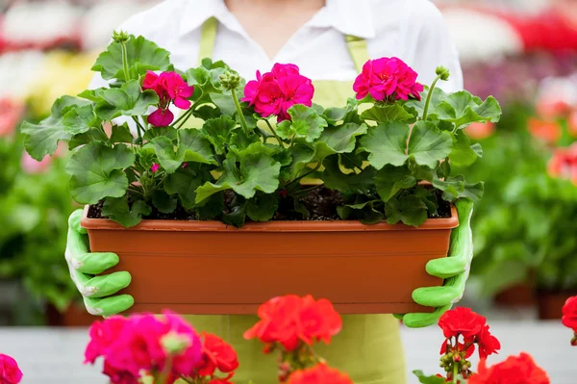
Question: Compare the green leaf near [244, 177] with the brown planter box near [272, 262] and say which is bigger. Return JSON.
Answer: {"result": "brown planter box"}

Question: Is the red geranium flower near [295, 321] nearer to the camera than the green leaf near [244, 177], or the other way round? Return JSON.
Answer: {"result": "red geranium flower"}

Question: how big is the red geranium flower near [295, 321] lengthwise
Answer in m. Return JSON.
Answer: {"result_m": 0.10}

